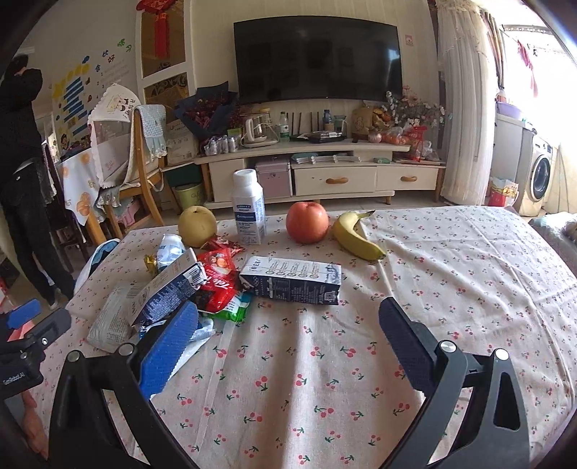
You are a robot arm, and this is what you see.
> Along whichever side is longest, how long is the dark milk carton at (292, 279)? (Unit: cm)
Maybe 12.9 centimetres.
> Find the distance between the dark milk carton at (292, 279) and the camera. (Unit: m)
The depth is 0.271 metres.
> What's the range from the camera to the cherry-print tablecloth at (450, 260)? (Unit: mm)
I'd say 321 millimetres.
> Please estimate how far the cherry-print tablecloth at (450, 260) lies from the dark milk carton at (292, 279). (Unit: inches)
It's about 11.4 inches.
